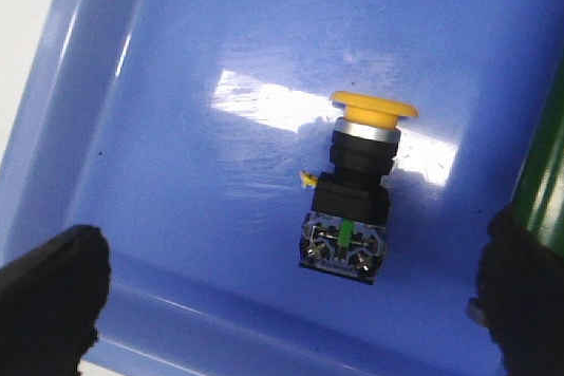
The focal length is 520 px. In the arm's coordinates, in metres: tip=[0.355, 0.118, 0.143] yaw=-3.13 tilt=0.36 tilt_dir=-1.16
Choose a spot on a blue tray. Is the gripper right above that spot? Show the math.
Blue tray: at (203, 35)
Going straight down, the gripper lands at: (327, 224)
Offset right in the picture ≈ -0.060 m
Offset up in the picture ≈ 0.078 m
Picture right, in the arm's axes = (cos(yaw), sin(yaw)) = (cos(-3.13), sin(-3.13)) = (-1.000, -0.012)
Picture up, in the arm's axes = (-sin(yaw), cos(yaw)) = (0.012, -1.000)
Move = offset right × picture right + offset up × picture up = -0.060 × (-1.000, -0.012) + 0.078 × (0.012, -1.000) = (0.061, -0.077) m
Goal = tip + move = (0.355, 0.118) + (0.061, -0.077) = (0.416, 0.041) m
Length of the move = √(0.061² + (-0.077)²) = 0.098 m
Lined up (within 0.02 m)? 0.098 ≥ 0.02, so no
